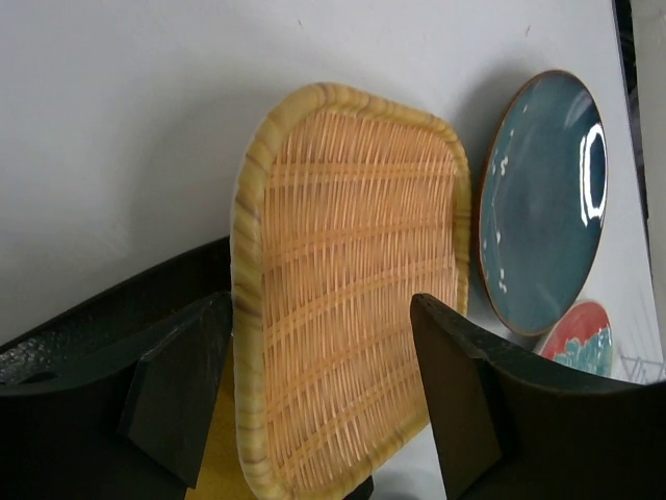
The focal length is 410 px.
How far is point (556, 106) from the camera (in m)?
0.334
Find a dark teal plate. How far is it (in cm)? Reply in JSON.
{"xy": [542, 207], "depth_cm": 36.5}
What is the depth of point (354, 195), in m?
0.211
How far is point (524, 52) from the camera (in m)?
0.328
